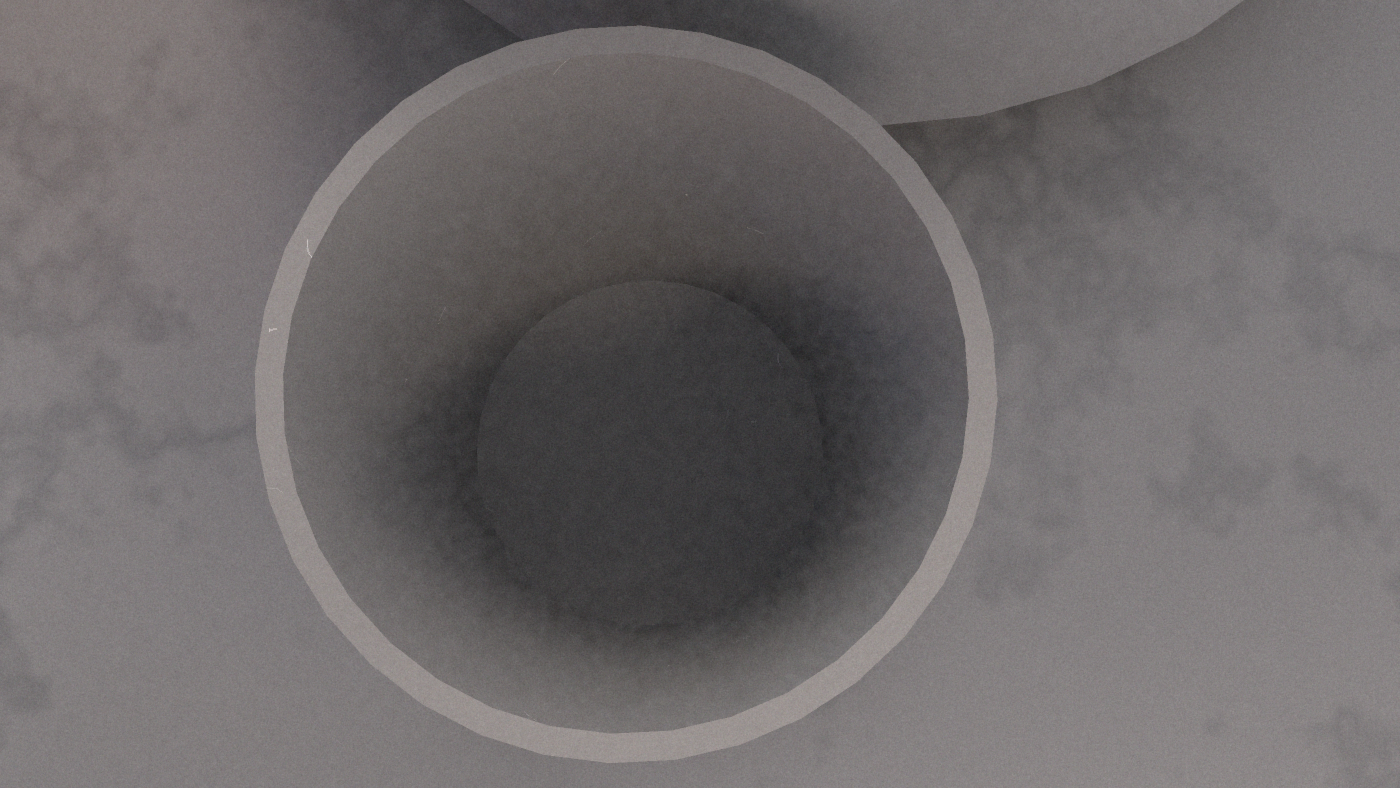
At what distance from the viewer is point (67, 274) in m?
0.29

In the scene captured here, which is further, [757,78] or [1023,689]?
[1023,689]

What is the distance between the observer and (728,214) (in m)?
0.26

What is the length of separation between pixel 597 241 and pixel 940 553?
0.08m

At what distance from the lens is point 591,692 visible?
0.753ft

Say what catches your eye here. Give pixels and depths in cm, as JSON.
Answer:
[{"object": "cup", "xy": [625, 394], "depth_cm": 28.6}]

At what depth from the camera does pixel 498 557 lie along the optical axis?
27.7 centimetres

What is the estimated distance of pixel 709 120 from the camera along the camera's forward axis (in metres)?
0.23

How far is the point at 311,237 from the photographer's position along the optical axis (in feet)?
0.71

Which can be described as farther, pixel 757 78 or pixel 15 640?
pixel 15 640

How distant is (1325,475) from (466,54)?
0.14 m

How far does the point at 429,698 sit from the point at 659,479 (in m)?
0.08

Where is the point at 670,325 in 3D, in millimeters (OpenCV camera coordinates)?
(-4, -10, 288)

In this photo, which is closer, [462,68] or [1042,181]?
[462,68]

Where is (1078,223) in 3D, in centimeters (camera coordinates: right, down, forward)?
(5.5, -2.5, 29.3)

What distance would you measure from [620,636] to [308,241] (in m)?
0.08

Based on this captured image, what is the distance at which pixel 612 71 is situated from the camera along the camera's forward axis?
222 millimetres

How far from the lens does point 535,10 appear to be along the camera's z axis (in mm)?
275
